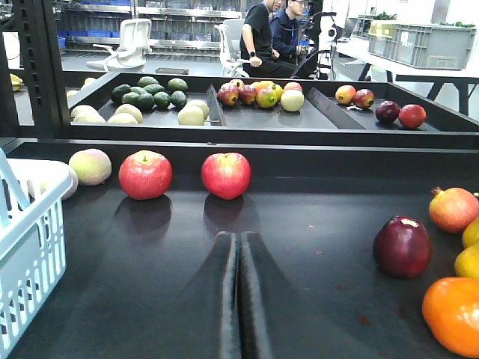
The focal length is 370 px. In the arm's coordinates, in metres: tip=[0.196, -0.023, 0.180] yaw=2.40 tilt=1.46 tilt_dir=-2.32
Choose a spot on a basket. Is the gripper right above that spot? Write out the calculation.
Basket: at (32, 239)
Going straight down, the gripper lands: below the image
Offset right in the image ≈ -0.208 m
Offset up in the image ≈ 0.234 m
Image right, in the arm's axes = (cos(yaw), sin(yaw)) = (cos(2.40), sin(2.40)) = (-0.737, 0.675)
Image up, in the arm's axes = (-sin(yaw), cos(yaw)) = (-0.675, -0.737)
Move = offset right × image right + offset up × image up = -0.208 × (-0.737, 0.675) + 0.234 × (-0.675, -0.737) = (-0.005, -0.313) m
Target = tip + move = (0.196, -0.023) + (-0.005, -0.313) = (0.191, -0.336) m
Distance to move = √((-0.005)² + (-0.313)²) = 0.313 m
Lined up (within 0.02 m)? 0.313 ≥ 0.02, so no
